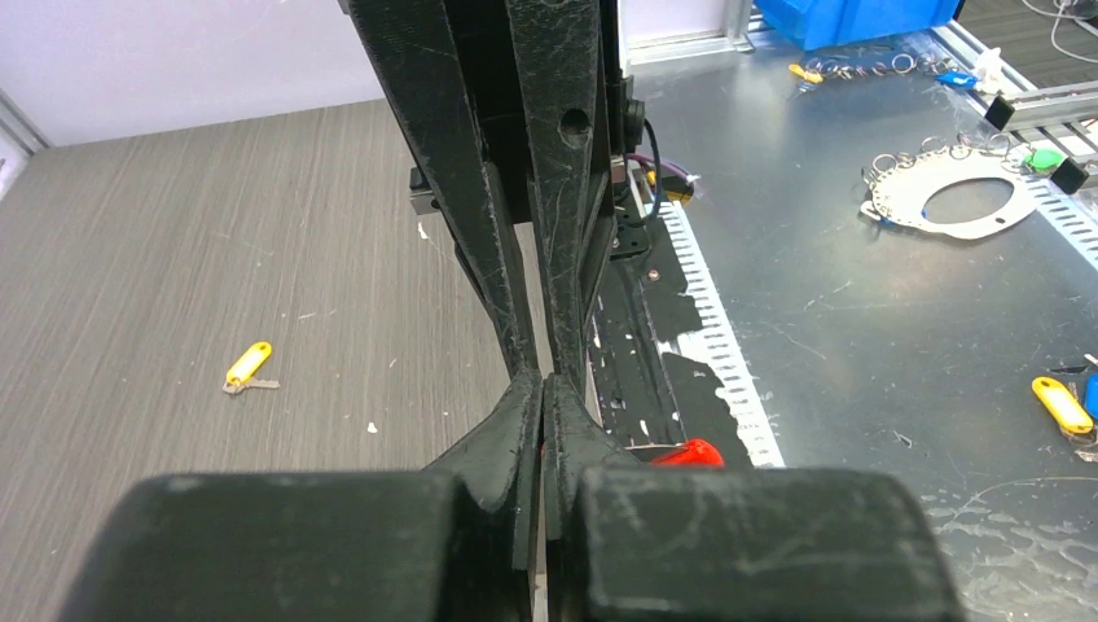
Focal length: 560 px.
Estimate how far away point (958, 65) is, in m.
0.701
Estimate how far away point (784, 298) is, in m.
0.510
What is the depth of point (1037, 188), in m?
0.564
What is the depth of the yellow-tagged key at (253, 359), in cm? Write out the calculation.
Physical span ≈ 4.8 cm
Opposite edges: (229, 384), (268, 345)
Span in pixels = √((268 − 229)² + (384 − 345)²) = 55 px
Depth = focal length × physical span ÷ span in pixels = 560 × 4.8 ÷ 55 = 48.9 cm
